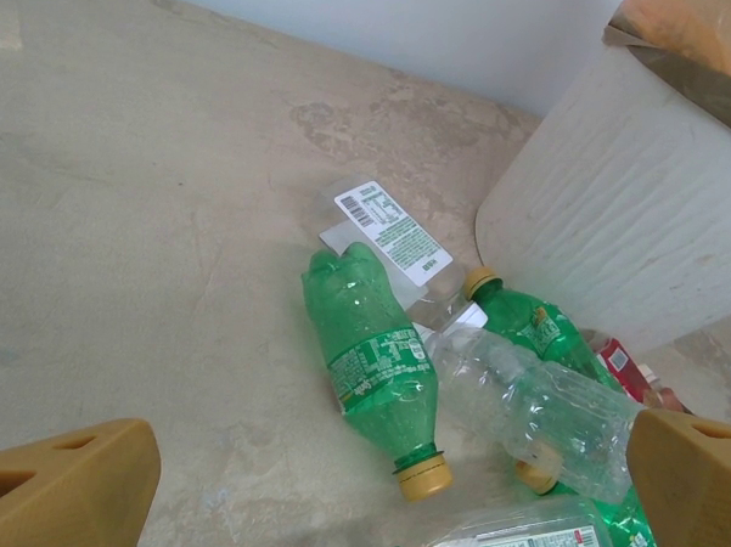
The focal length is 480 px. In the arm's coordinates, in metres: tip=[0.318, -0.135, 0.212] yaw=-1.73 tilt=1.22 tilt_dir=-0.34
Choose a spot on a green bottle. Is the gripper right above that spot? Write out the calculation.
Green bottle: pixel (380, 366)
Where the gripper would land: below the picture
Error right in the picture ≈ 0.061 m
Error up in the picture ≈ 0.098 m
Picture right, in the arm's axes = (cos(yaw), sin(yaw)) = (cos(-1.73), sin(-1.73)) = (-0.159, -0.987)
Picture up, in the arm's axes = (-sin(yaw), cos(yaw)) = (0.987, -0.159)
Move = error right × picture right + error up × picture up = 0.061 × (-0.159, -0.987) + 0.098 × (0.987, -0.159) = (0.087, -0.076) m
Goal = tip + move = (0.318, -0.135) + (0.087, -0.076) = (0.405, -0.211) m
Length of the move = √(0.087² + (-0.076)²) = 0.116 m
Lined up (within 0.02 m)? 0.116 ≥ 0.02, so no
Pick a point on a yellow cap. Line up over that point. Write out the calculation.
Yellow cap: pixel (428, 478)
Where the gripper would land: below the picture
Error right in the picture ≈ 0.099 m
Error up in the picture ≈ 0.046 m
Picture right, in the arm's axes = (cos(yaw), sin(yaw)) = (cos(-1.73), sin(-1.73)) = (-0.159, -0.987)
Picture up, in the arm's axes = (-sin(yaw), cos(yaw)) = (0.987, -0.159)
Move = error right × picture right + error up × picture up = 0.099 × (-0.159, -0.987) + 0.046 × (0.987, -0.159) = (0.030, -0.105) m
Goal = tip + move = (0.318, -0.135) + (0.030, -0.105) = (0.348, -0.240) m
Length of the move = √(0.030² + (-0.105)²) = 0.109 m
Lined up before moving (within 0.02 m)? 0.109 ≥ 0.02, so no
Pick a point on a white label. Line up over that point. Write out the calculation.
White label: pixel (369, 206)
Where the gripper would land: below the picture
Error right in the picture ≈ 0.055 m
Error up in the picture ≈ 0.241 m
Picture right, in the arm's axes = (cos(yaw), sin(yaw)) = (cos(-1.73), sin(-1.73)) = (-0.159, -0.987)
Picture up, in the arm's axes = (-sin(yaw), cos(yaw)) = (0.987, -0.159)
Move = error right × picture right + error up × picture up = 0.055 × (-0.159, -0.987) + 0.241 × (0.987, -0.159) = (0.229, -0.093) m
Goal = tip + move = (0.318, -0.135) + (0.229, -0.093) = (0.547, -0.228) m
Length of the move = √(0.229² + (-0.093)²) = 0.247 m
Lined up before moving (within 0.02 m)? 0.247 ≥ 0.02, so no
